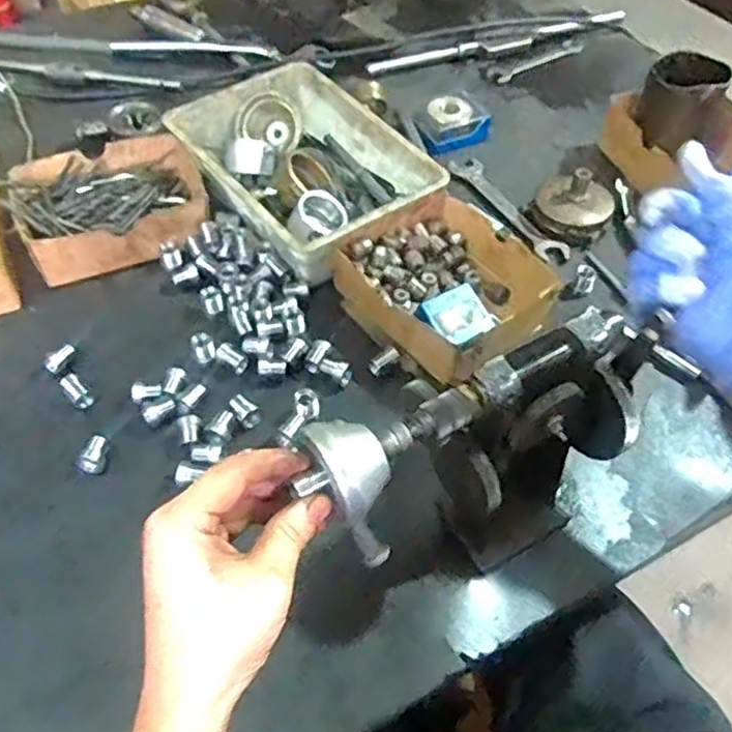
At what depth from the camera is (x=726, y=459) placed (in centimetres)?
55.7

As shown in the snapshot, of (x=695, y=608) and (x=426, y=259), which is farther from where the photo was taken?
(x=695, y=608)

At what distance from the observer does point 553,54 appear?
0.95 metres

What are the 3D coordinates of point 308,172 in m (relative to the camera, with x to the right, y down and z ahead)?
(-0.058, -0.190, 0.696)

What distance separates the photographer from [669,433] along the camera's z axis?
568 millimetres

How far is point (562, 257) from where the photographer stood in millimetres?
690

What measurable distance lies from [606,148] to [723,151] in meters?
0.13

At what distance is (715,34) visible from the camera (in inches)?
88.76

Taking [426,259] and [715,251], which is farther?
[426,259]

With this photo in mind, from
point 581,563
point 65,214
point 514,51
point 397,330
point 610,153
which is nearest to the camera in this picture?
point 581,563

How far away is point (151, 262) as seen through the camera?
0.66 meters

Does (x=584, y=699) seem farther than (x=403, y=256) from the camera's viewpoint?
No

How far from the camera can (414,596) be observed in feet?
1.52

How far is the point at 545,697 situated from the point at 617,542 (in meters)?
0.17

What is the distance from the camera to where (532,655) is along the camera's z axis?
595mm

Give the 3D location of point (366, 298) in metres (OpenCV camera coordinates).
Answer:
(0.000, -0.058, 0.605)

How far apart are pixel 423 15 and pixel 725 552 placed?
962mm

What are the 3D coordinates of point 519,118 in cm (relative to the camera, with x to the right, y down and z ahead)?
(18.1, -29.3, 85.1)

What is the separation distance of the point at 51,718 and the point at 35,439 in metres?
0.22

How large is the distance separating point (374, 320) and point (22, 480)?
1.026ft

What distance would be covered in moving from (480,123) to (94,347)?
485mm

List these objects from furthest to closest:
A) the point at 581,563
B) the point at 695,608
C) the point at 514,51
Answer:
the point at 695,608 > the point at 514,51 > the point at 581,563

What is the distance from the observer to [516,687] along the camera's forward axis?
1.930ft
